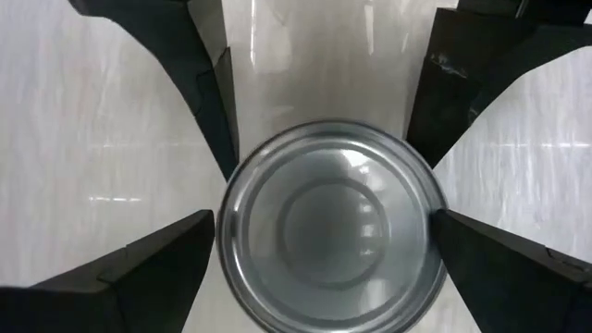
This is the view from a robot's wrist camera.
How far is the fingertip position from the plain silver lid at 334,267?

That's about 0.6 in.

